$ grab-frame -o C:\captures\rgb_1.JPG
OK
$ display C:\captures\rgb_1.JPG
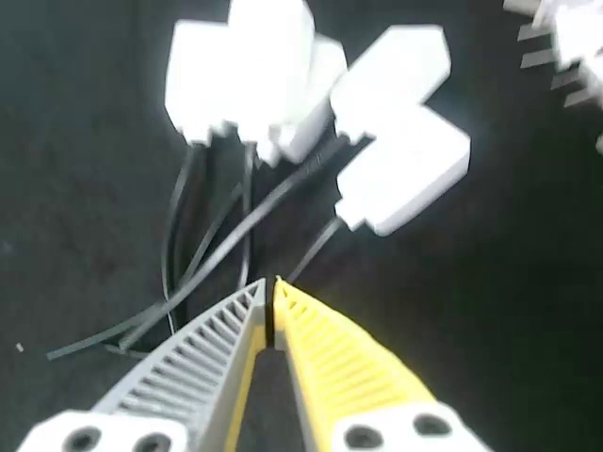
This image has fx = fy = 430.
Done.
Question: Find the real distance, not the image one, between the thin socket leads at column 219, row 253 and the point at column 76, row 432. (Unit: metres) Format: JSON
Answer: {"estimate_m": 0.106}

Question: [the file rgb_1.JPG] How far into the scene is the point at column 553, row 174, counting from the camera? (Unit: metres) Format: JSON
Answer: {"estimate_m": 0.176}

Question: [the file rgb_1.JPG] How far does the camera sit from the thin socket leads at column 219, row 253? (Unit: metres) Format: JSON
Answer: {"estimate_m": 0.173}

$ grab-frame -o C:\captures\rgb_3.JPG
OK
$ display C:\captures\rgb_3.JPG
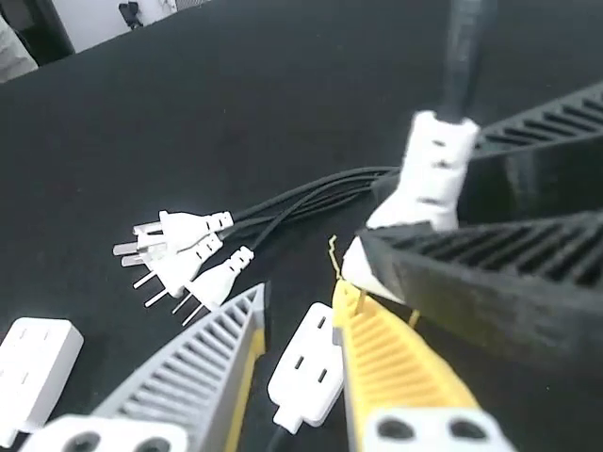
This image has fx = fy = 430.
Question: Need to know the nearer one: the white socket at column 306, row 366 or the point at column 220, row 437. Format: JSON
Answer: {"estimate": "point at column 220, row 437"}

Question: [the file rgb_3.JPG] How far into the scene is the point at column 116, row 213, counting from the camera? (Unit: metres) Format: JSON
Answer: {"estimate_m": 0.282}

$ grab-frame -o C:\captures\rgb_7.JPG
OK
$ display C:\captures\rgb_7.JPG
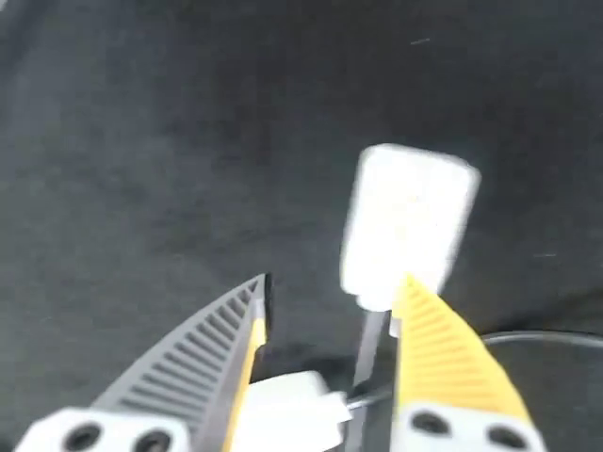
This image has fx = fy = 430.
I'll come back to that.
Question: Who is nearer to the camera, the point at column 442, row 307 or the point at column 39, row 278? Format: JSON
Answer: {"estimate": "point at column 442, row 307"}

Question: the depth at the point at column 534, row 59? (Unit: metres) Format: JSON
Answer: {"estimate_m": 0.136}

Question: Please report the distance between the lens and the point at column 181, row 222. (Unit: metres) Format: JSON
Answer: {"estimate_m": 0.161}

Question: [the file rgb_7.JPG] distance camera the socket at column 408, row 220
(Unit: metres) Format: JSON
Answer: {"estimate_m": 0.150}

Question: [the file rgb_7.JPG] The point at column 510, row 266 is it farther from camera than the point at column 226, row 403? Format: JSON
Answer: {"estimate": true}

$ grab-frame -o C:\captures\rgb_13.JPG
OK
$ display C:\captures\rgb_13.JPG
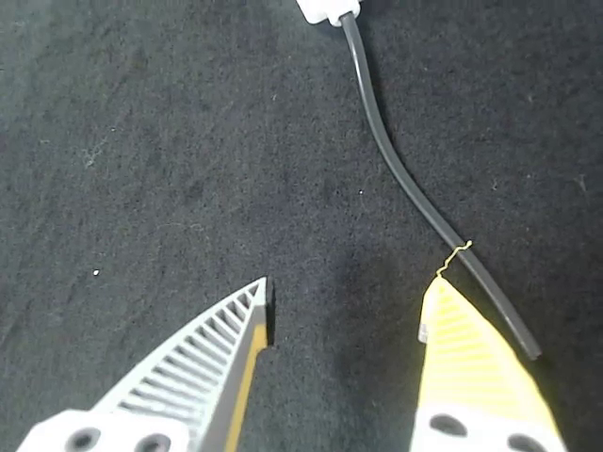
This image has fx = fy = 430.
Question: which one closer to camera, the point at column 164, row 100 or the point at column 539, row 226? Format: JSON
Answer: {"estimate": "point at column 539, row 226"}

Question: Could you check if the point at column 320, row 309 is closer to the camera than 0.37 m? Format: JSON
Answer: {"estimate": true}

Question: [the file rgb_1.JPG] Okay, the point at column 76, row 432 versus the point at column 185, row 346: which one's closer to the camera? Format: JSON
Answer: {"estimate": "point at column 76, row 432"}

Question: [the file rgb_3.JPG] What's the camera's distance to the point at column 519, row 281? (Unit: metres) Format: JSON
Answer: {"estimate_m": 0.071}

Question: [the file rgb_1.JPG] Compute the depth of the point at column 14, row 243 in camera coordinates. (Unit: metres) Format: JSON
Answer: {"estimate_m": 0.205}

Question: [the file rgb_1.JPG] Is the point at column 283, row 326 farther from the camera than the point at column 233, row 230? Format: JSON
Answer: {"estimate": false}

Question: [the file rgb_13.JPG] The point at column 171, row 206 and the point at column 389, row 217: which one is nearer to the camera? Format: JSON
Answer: {"estimate": "point at column 389, row 217"}

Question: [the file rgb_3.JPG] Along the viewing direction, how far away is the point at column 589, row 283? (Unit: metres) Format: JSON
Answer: {"estimate_m": 0.067}

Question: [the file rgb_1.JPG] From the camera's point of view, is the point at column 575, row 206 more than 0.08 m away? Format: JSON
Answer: {"estimate": true}

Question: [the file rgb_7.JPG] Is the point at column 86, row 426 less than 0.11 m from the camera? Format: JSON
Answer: {"estimate": true}

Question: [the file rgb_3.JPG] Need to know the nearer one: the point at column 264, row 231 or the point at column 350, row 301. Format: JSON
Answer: {"estimate": "point at column 350, row 301"}

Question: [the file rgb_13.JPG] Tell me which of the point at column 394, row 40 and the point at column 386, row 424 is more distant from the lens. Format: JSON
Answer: {"estimate": "point at column 394, row 40"}

